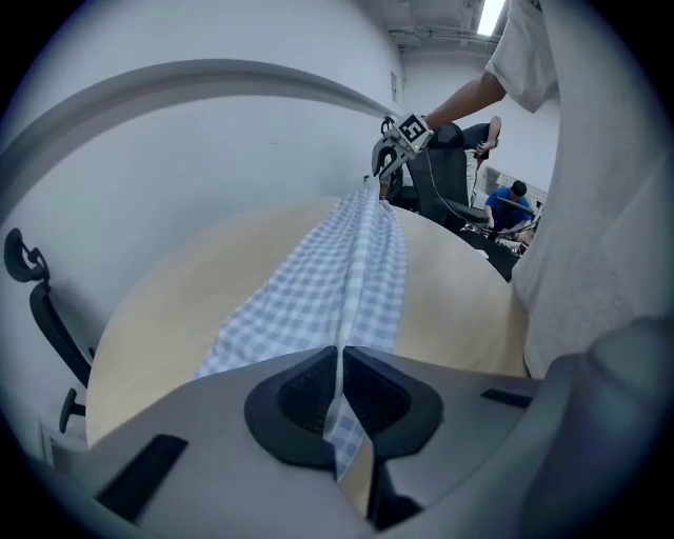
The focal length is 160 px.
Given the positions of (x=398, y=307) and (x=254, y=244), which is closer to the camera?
(x=398, y=307)

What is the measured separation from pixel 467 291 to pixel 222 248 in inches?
21.08

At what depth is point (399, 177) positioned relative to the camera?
1325mm

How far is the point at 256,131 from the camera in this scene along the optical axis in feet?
2.449

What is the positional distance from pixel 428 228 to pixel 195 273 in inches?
22.30

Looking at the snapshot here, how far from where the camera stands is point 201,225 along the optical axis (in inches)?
27.11

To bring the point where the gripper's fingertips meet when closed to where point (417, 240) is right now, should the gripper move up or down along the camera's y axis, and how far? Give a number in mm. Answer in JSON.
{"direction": "up", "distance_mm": 113}

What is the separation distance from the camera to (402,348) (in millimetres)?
170

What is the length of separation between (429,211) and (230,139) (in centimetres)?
117.5

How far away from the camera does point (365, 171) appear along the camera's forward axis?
2159mm

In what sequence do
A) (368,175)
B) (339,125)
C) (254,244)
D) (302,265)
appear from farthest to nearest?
1. (368,175)
2. (339,125)
3. (254,244)
4. (302,265)

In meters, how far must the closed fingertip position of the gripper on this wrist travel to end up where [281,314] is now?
0.133

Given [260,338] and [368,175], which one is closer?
[260,338]

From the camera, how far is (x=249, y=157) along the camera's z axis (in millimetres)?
788

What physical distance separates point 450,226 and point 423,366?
69.6 centimetres

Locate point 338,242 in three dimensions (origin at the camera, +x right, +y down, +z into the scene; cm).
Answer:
(-0.2, -5.0, 31.6)

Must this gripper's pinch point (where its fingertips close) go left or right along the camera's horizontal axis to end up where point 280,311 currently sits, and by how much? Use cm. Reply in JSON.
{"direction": "left", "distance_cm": 9.1}

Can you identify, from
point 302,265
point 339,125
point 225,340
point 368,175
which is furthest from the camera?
point 368,175

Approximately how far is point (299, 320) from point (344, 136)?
202.2 centimetres

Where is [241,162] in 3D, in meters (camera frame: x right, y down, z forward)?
(-0.581, -0.627, 0.763)

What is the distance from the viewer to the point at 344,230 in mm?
352

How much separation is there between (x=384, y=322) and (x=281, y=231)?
1.079ft

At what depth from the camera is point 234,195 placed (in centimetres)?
80.1

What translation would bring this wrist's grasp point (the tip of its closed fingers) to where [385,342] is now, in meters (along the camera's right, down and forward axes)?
(0.046, 0.035, 0.063)

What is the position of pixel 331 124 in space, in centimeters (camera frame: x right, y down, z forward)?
(-8.1, -140.5, 125.8)

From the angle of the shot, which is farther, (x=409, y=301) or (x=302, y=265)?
(x=302, y=265)

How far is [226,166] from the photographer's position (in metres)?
0.699
